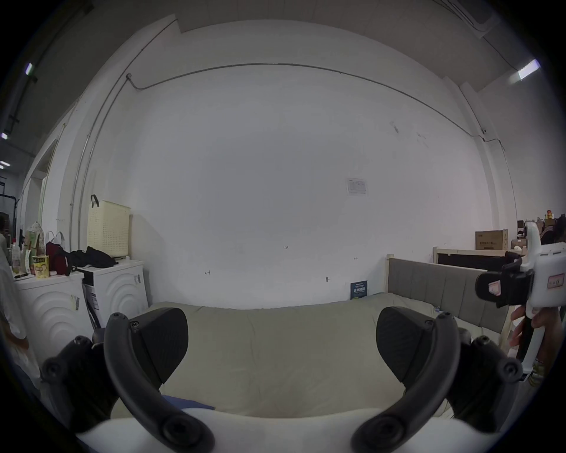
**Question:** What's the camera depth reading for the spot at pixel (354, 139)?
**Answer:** Approximately 1.45 m

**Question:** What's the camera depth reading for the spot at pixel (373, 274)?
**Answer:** Approximately 1.37 m

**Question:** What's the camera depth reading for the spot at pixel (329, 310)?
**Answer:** Approximately 1.09 m

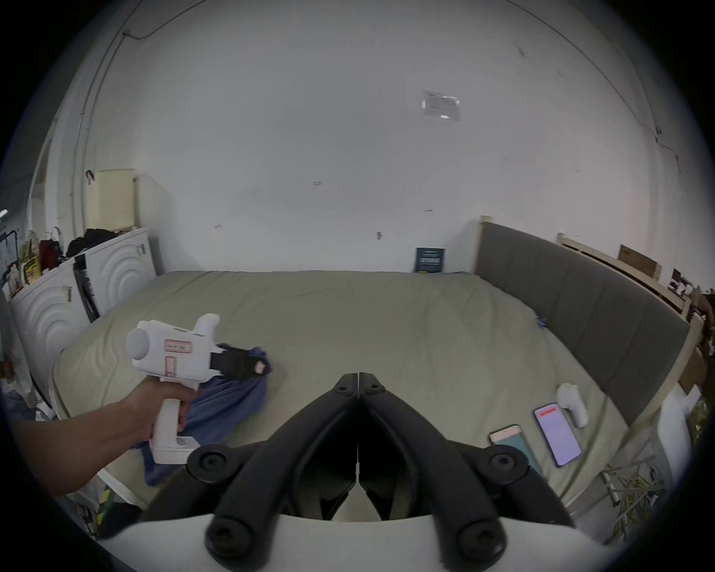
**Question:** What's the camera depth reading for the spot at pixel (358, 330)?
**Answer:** Approximately 0.63 m

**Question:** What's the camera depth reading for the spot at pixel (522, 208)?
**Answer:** Approximately 1.06 m

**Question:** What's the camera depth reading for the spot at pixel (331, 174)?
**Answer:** Approximately 1.01 m

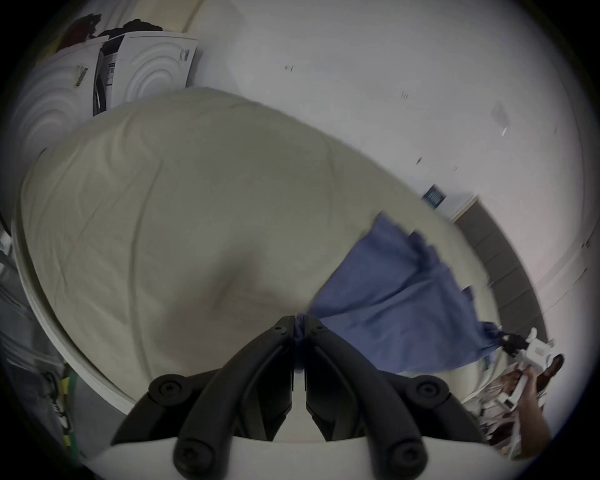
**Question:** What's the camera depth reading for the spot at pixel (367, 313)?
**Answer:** Approximately 0.22 m

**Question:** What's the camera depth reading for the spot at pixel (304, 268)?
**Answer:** Approximately 0.23 m

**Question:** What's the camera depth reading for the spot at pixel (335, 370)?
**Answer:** Approximately 0.06 m

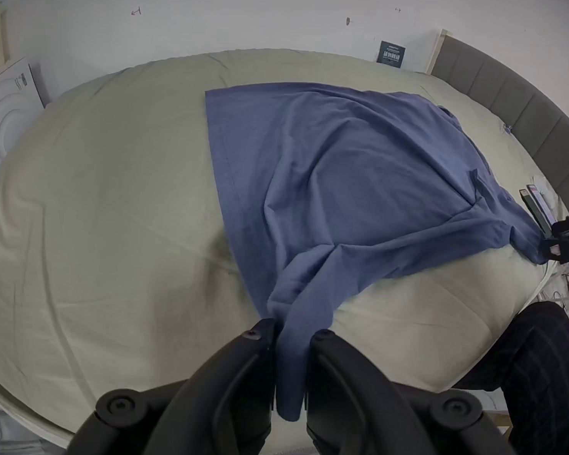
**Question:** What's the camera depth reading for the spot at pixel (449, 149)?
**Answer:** Approximately 0.33 m

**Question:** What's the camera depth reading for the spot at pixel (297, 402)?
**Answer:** Approximately 0.08 m

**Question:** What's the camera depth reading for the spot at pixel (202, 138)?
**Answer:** Approximately 0.29 m

